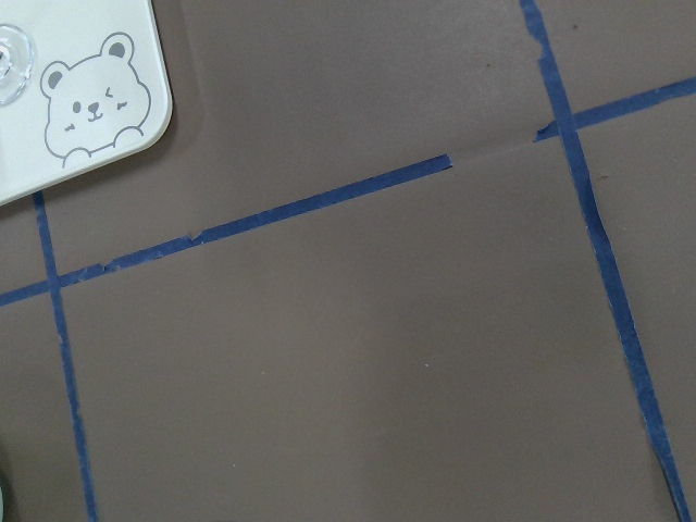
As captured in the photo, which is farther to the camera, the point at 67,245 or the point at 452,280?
the point at 67,245

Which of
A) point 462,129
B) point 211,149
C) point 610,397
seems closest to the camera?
point 610,397

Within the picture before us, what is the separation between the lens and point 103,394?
0.388 metres

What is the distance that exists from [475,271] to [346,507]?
17.8cm

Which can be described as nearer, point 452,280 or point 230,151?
point 452,280

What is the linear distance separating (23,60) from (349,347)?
0.366 metres

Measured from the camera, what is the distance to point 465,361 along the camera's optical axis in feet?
1.042

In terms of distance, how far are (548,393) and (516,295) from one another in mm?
62

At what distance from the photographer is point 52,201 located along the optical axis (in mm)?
409

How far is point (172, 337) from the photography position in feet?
1.228

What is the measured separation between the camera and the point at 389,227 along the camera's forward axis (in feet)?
1.098

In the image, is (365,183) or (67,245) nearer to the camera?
(365,183)

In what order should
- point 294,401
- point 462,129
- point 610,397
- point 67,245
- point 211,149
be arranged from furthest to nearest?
point 67,245 → point 211,149 → point 294,401 → point 462,129 → point 610,397

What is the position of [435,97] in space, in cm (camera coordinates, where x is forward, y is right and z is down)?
(33.1, 5.7, -10.7)

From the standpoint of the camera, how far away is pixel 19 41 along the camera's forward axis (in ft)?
1.386

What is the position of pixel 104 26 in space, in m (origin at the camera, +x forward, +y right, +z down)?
(0.402, -0.196, -0.187)

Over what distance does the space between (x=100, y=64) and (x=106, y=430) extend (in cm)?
28.7

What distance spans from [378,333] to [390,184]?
10.0cm

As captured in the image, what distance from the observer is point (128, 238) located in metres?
0.388

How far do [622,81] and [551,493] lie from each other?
0.823 feet

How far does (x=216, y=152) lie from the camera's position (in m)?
0.371

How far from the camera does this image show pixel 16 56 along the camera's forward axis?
422 millimetres

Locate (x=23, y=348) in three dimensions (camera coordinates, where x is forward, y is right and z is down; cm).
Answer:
(41.0, -26.7, 7.3)
